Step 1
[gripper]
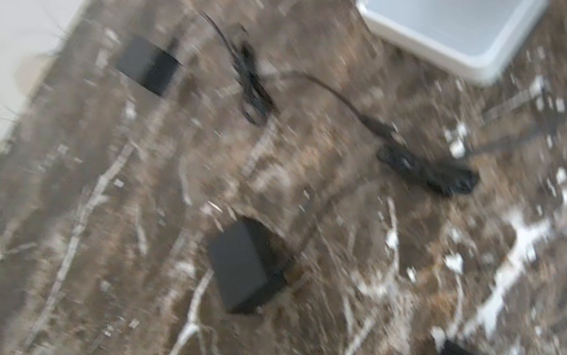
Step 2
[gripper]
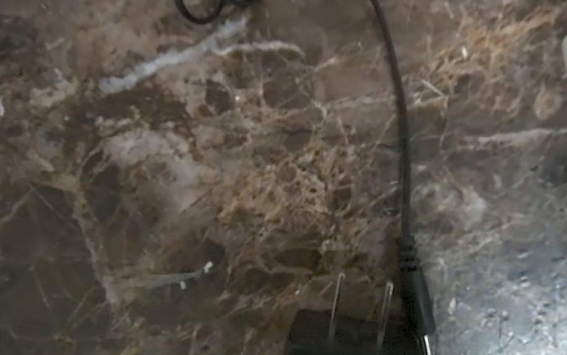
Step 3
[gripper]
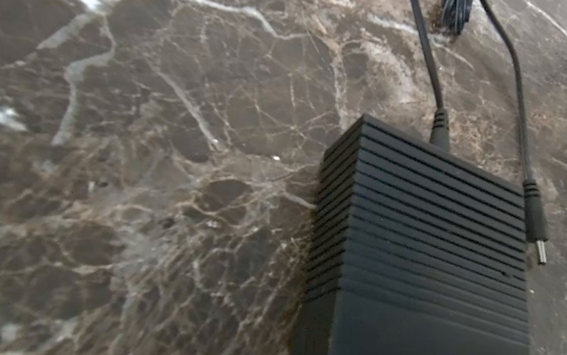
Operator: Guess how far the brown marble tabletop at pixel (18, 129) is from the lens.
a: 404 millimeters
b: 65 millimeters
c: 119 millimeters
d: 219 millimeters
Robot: c: 119 millimeters
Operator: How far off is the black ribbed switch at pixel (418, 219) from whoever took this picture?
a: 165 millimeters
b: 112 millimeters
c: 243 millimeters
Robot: b: 112 millimeters
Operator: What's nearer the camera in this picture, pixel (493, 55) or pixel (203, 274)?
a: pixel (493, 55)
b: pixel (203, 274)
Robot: b: pixel (203, 274)
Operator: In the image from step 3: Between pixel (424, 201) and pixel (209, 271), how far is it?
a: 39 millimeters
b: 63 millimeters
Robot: b: 63 millimeters
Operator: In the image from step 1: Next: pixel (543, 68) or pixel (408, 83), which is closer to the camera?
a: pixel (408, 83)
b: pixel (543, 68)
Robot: b: pixel (543, 68)
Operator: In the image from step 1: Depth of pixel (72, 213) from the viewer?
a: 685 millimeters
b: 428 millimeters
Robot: b: 428 millimeters
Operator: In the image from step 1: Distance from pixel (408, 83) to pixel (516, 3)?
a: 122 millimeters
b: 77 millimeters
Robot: b: 77 millimeters
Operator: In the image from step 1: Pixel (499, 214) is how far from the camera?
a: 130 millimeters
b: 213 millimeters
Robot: b: 213 millimeters
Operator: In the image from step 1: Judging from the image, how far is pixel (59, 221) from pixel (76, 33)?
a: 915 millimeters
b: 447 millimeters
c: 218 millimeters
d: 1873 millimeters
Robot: c: 218 millimeters
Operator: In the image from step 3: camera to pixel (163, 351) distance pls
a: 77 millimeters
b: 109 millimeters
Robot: b: 109 millimeters
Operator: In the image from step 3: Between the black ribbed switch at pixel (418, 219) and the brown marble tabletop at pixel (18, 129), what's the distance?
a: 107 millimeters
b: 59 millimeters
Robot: a: 107 millimeters
